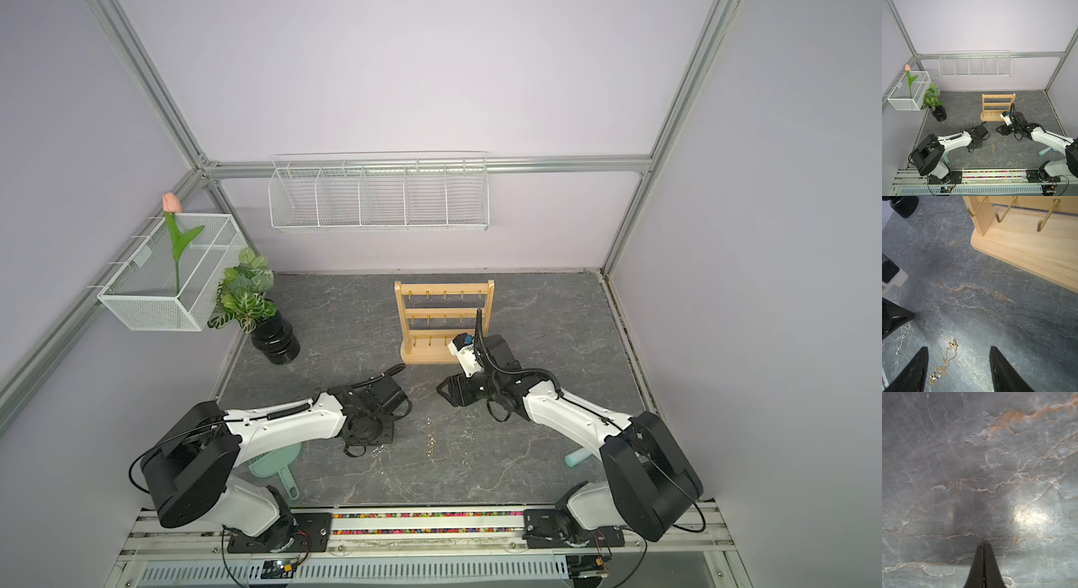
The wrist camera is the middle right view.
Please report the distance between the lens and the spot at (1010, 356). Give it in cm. Looking through the camera, the spot at (1010, 356) is about 17.3 cm away.
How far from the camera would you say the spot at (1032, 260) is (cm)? Measured from the camera, the spot at (1032, 260) is 18.4 cm away.
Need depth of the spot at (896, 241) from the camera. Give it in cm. From the viewpoint of this photo, the spot at (896, 241) is 34.2 cm away.
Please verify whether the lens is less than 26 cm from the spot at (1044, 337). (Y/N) Y.
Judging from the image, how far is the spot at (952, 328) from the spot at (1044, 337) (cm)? A straight line from the spot at (952, 328) to the spot at (1044, 337) would be 14.1 cm long.
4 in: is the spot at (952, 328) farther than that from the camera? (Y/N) Y.
